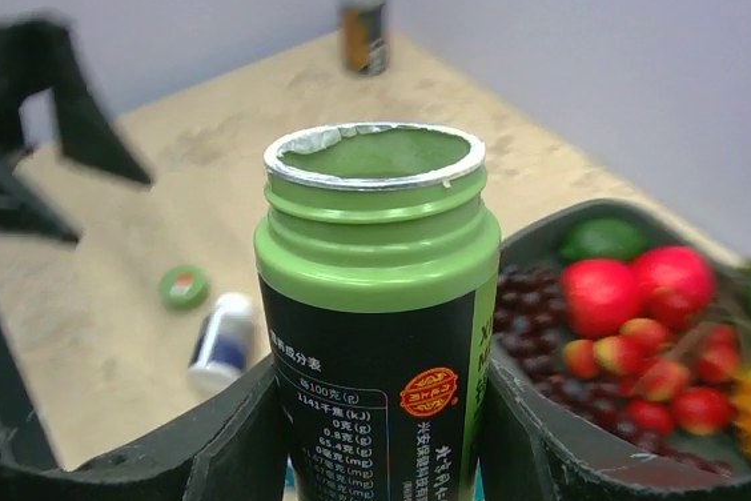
Q: Quick check: the green cap wider than 30 mm?
A: yes
Q: If you stretched a string from the green bottle @ 377,239 straight to the green cap @ 183,287, how long would it be?
A: around 519 mm
Q: Say the depth of the green bottle @ 377,239.
A: around 89 mm
Q: please estimate depth for the green cap
A: around 559 mm
Q: Quick one: depth of the white bottle @ 221,352?
A: around 476 mm
